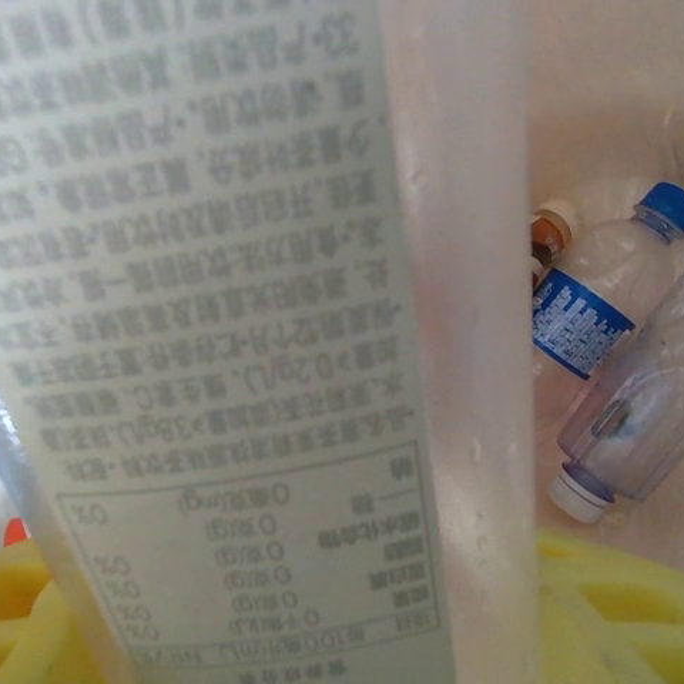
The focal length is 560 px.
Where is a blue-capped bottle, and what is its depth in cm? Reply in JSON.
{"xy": [614, 274], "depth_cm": 30.0}
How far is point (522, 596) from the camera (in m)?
0.061
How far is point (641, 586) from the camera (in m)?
0.068
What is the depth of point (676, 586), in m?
0.067
